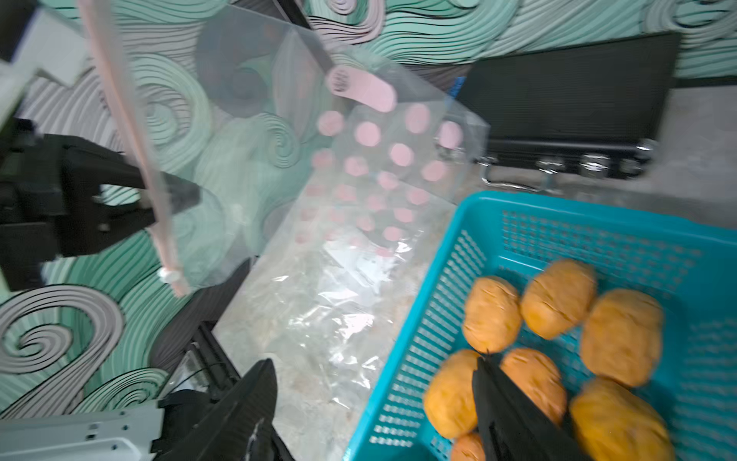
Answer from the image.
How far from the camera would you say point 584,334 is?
The depth is 0.278 metres.
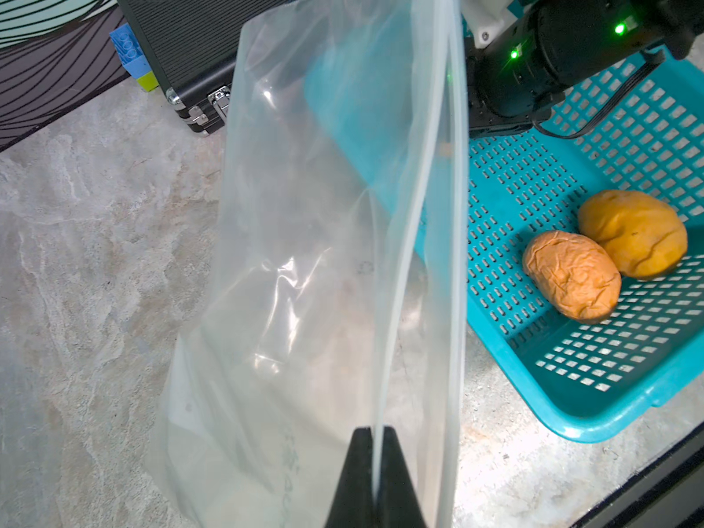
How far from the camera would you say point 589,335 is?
The depth is 0.250 metres.
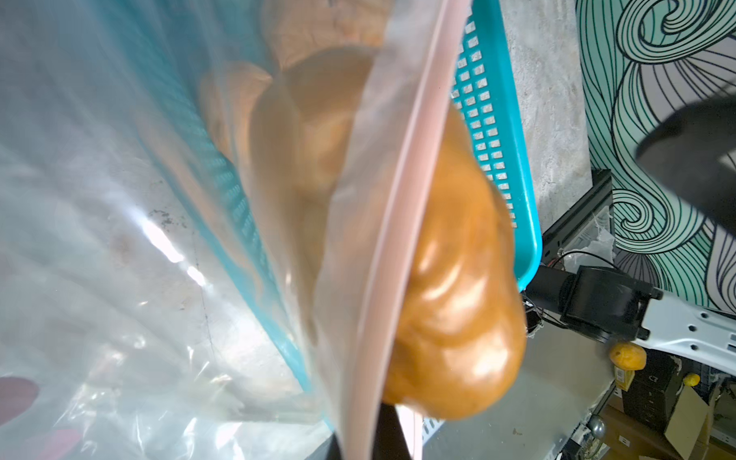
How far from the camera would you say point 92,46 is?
The depth is 0.187 metres.
